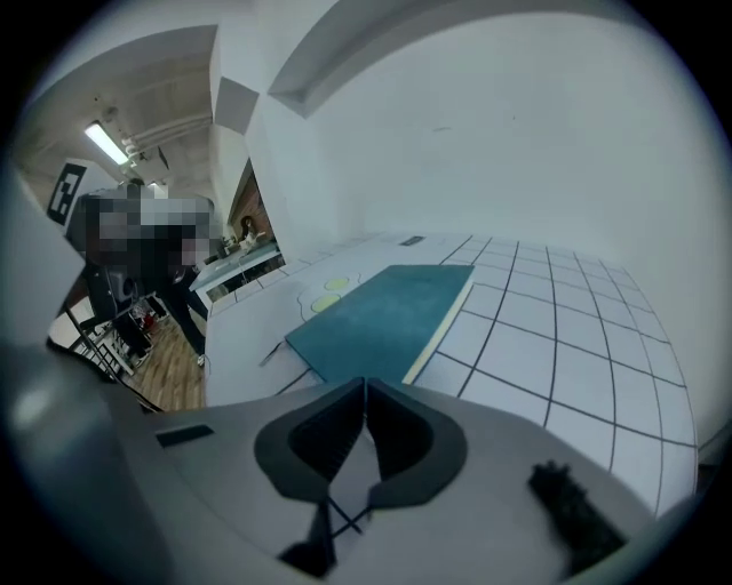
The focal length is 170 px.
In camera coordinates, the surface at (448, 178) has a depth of 39 cm.
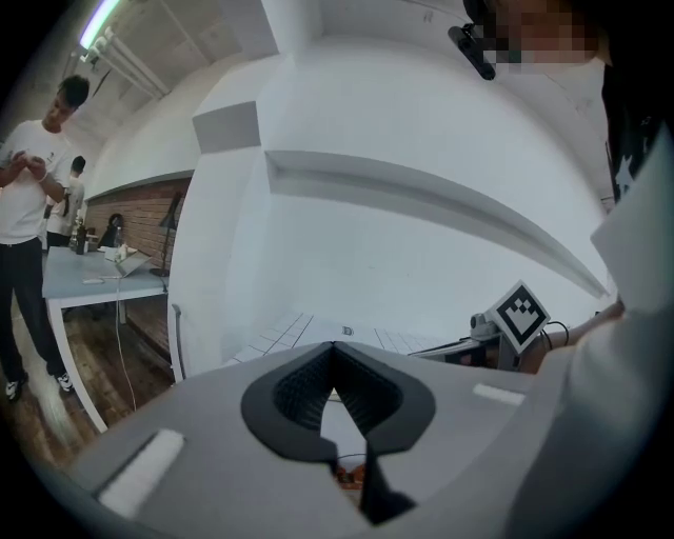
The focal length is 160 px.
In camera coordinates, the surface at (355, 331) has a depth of 66 cm.
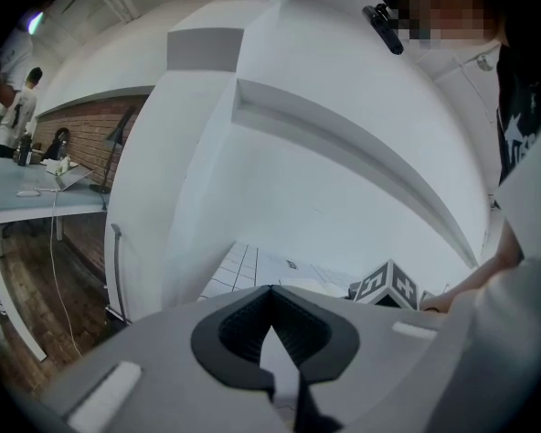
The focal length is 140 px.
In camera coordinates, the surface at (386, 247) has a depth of 78 cm.
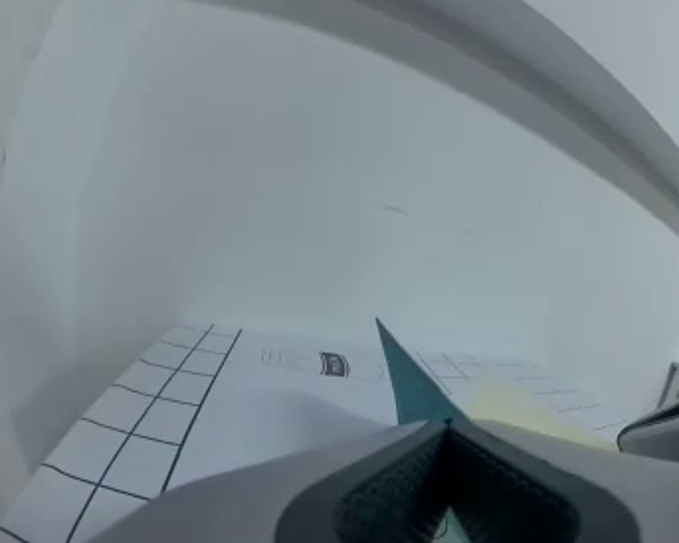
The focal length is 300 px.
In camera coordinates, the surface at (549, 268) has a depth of 65 cm.
